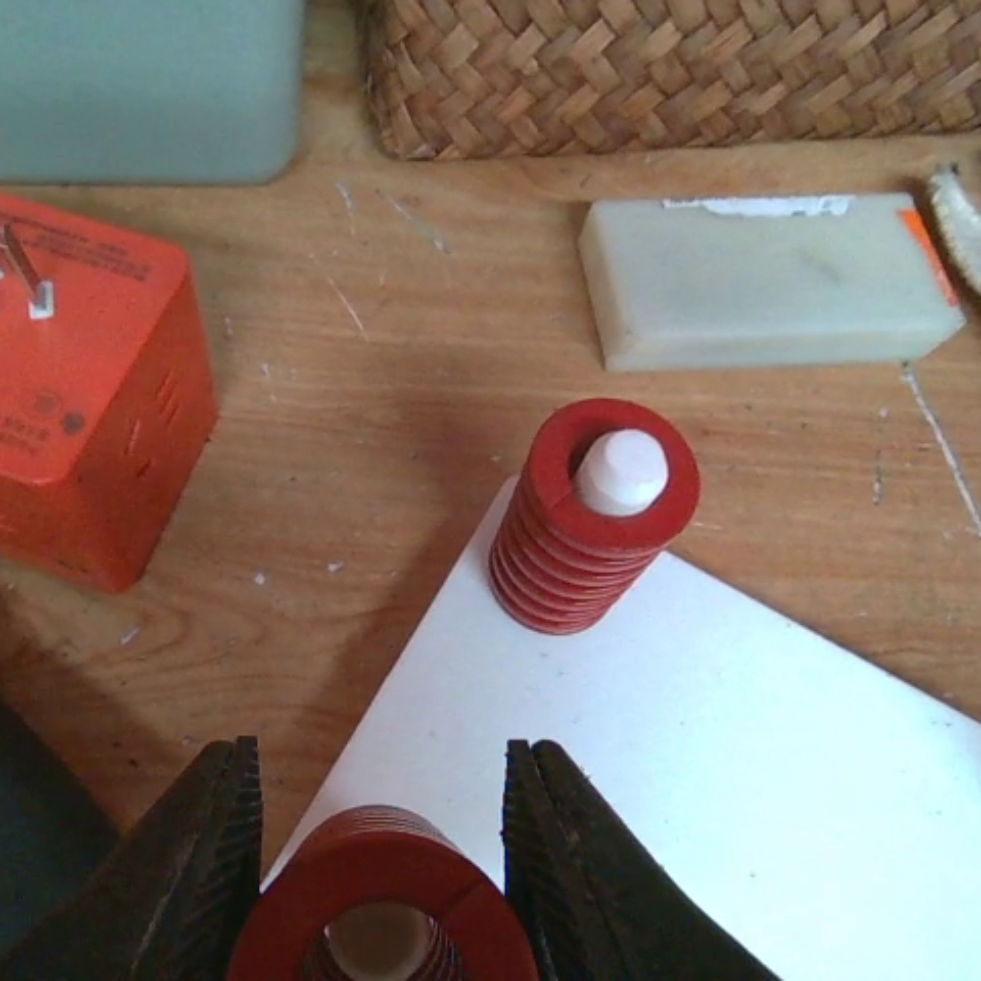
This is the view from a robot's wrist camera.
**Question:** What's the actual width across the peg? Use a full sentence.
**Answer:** The real width of the peg is roughly 1.3cm.

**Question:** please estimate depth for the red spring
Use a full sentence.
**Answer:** Relative to the camera, the red spring sits at a depth of 7.6cm.

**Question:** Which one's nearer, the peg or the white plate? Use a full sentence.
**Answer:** In the comparison between the peg and the white plate, the closer to the camera is the peg.

